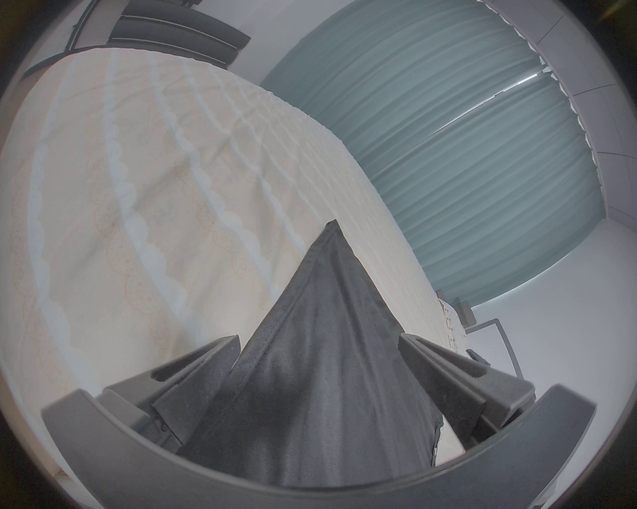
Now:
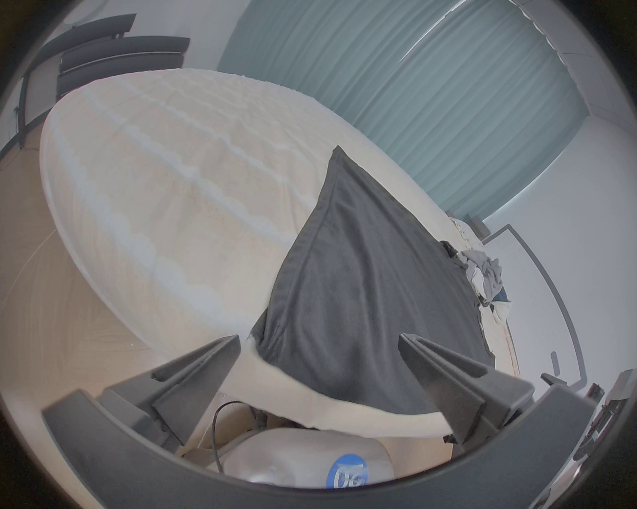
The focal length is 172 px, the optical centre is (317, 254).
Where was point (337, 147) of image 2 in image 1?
[334, 220]
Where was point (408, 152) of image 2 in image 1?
[417, 223]
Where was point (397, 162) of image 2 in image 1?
[403, 229]
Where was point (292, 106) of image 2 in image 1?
[306, 143]
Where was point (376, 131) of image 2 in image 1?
[392, 192]
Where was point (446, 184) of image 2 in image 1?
[445, 264]
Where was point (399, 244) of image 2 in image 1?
[361, 399]
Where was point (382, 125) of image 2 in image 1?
[400, 188]
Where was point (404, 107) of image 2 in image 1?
[427, 176]
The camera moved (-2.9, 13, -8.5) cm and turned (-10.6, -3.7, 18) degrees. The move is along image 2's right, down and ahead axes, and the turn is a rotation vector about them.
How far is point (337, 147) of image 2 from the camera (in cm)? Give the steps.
In image 1: (334, 220)
Lens distortion: too large to triangulate
Depth by eye ≈ 36.4 cm
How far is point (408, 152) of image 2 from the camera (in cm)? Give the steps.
In image 1: (417, 223)
Lens distortion: too large to triangulate
Depth by eye ≈ 126.8 cm
